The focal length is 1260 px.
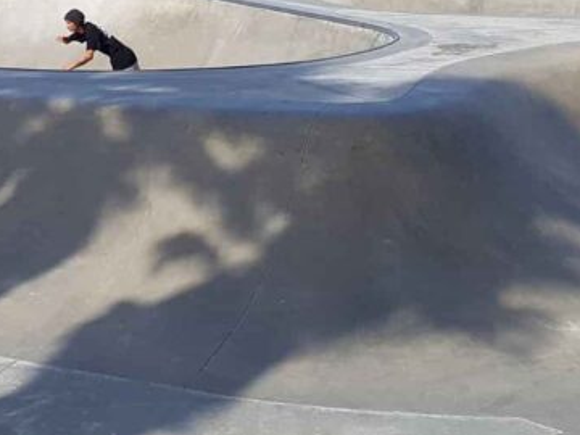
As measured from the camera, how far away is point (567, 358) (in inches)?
278

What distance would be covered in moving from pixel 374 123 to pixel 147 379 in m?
2.22

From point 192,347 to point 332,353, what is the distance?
2.58 ft

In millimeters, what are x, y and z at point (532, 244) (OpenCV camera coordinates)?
(1436, 153, 7858)

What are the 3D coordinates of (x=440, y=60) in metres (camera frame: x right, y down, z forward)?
(1.23, -1.30, 10.65)

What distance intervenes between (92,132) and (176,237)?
1.10m

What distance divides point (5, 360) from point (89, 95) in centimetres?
240

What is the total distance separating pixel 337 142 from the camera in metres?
7.87

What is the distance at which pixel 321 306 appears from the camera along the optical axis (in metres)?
7.35

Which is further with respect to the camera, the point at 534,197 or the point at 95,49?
the point at 95,49

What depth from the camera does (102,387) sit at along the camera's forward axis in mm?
6805

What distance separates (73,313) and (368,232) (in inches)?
72.2

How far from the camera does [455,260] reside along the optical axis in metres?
7.63

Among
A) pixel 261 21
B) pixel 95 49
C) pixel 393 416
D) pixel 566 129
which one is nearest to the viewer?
pixel 393 416

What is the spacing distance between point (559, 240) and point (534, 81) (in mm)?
2017

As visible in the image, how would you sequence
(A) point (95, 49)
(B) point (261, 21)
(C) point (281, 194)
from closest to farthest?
(C) point (281, 194), (A) point (95, 49), (B) point (261, 21)

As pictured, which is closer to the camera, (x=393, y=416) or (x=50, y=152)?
(x=393, y=416)

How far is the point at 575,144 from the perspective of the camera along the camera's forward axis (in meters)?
9.29

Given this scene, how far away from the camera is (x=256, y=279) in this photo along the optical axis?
7.54 meters

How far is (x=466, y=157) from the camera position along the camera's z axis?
8118mm

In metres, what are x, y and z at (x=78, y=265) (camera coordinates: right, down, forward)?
(-1.34, 0.31, 7.95)

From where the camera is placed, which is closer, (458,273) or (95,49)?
(458,273)

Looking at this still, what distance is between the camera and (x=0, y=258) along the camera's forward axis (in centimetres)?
812
